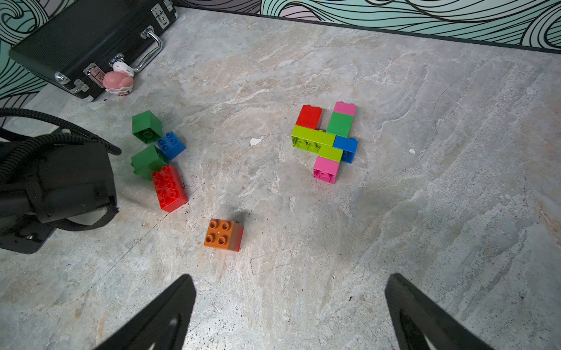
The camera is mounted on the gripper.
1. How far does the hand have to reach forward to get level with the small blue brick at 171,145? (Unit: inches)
It's 9.9 inches.
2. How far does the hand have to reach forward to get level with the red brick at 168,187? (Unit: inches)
It's 7.5 inches.
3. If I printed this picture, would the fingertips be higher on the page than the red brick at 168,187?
No.
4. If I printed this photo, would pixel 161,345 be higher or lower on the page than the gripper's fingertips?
In the photo, pixel 161,345 appears lower than the gripper's fingertips.
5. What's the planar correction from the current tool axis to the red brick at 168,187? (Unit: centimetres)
Shift 17.7 centimetres to the left and 6.2 centimetres down.
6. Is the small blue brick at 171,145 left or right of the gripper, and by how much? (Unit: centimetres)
Estimate: 19.4 centimetres to the left.
